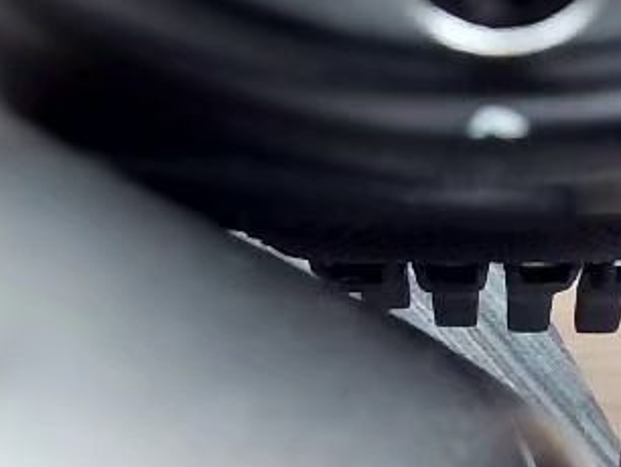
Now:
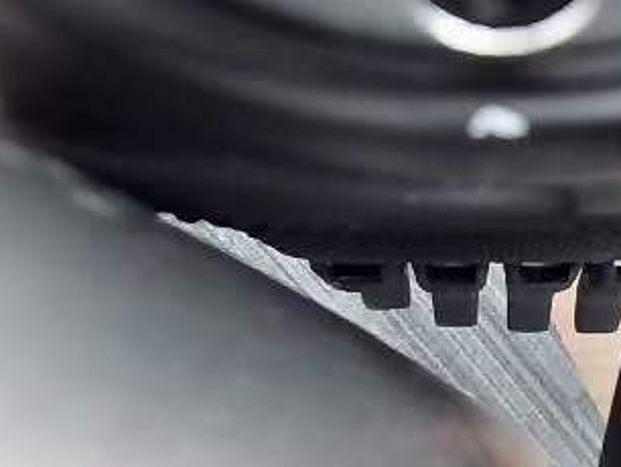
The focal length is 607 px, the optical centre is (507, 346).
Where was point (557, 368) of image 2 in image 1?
[559, 371]
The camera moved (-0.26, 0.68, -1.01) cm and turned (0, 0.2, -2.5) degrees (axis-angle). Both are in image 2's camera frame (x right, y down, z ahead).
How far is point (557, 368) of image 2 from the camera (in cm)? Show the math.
Match in image 1: (559, 371)
Lens distortion: small
Corrected for the turn = (559, 371) rotated by (0, -0.2, 2.5) degrees = (556, 373)
Shift in y = 373 − 368 = 5 px, too small to triangulate
Depth ≈ 73.9 cm
